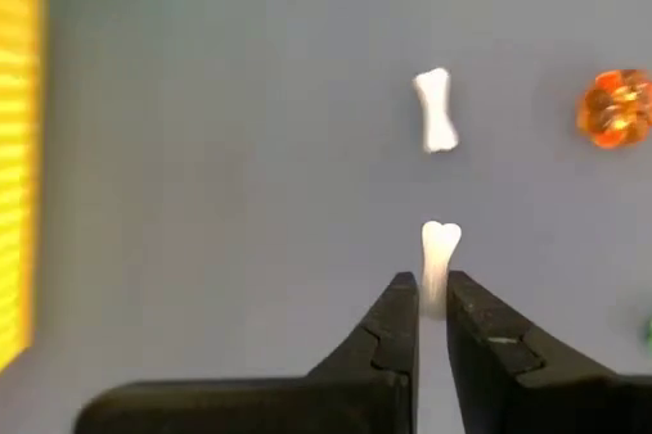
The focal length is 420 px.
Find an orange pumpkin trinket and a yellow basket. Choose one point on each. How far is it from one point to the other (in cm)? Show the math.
Orange pumpkin trinket: pixel (620, 107), depth ≈ 12.8 cm
Yellow basket: pixel (5, 177), depth ≈ 12.7 cm
Difference in the image plane ≈ 19.1 cm
Depth difference = 12.8 − 12.7 = 0.1 cm
Straight-line distance = √(difference in the image plane² + depth difference²) = √(19.1² + 0.1²) = 19.1 cm
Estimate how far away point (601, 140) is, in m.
0.13
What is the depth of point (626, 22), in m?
0.13
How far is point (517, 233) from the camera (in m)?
0.14
